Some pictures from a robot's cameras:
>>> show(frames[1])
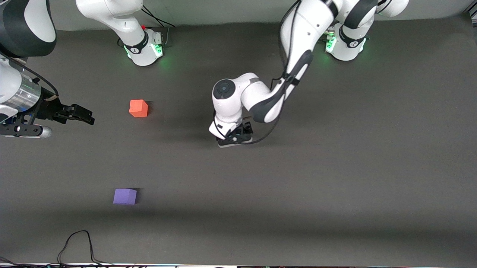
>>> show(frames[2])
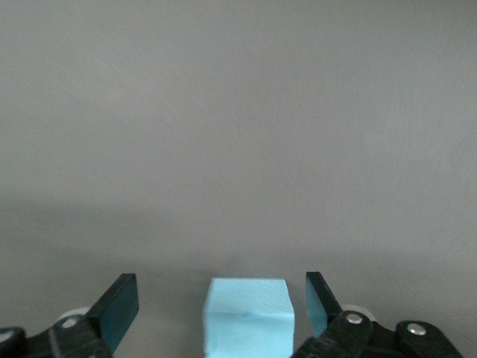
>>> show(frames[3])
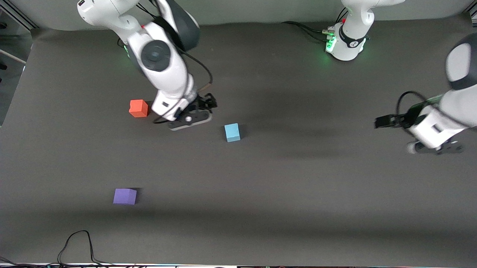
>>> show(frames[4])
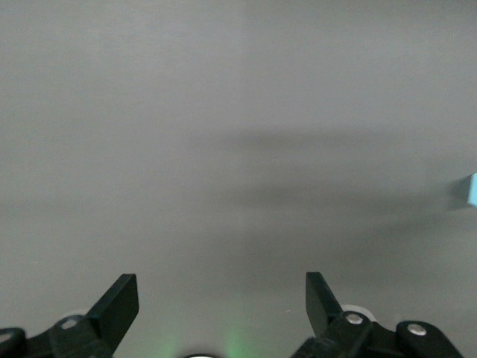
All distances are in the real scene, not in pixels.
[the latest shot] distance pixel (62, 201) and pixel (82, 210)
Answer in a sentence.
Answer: The real-world distance between pixel (62, 201) and pixel (82, 210) is approximately 35 millimeters.
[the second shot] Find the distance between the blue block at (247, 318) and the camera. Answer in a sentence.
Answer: The distance between the lens and the blue block at (247, 318) is 183 millimeters.
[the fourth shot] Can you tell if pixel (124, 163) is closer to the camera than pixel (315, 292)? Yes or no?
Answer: no
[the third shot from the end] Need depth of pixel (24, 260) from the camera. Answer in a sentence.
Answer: The z-distance from the camera to pixel (24, 260) is 239 millimeters.
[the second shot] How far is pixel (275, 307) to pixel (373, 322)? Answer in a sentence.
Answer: Pixel (275, 307) and pixel (373, 322) are 90 millimeters apart.
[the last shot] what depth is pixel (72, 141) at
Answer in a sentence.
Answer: Pixel (72, 141) sits 451 millimeters from the camera.
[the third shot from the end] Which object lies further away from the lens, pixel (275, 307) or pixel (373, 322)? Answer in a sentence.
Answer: Checking pixel (275, 307) against pixel (373, 322), the farther from the camera turns out to be pixel (275, 307).
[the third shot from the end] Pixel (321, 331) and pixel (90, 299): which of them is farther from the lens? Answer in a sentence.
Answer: Comparing how far pixel (321, 331) and pixel (90, 299) are from the camera, the farther is pixel (90, 299).
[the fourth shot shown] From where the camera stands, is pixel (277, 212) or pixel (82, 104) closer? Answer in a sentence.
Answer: In the comparison between pixel (277, 212) and pixel (82, 104), the closer to the camera is pixel (82, 104).
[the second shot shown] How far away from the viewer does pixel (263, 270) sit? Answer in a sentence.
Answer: Pixel (263, 270) appears at a camera distance of 234 millimeters.
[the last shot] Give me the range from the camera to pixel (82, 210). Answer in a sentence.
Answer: Pixel (82, 210) has a depth from the camera of 491 millimeters.
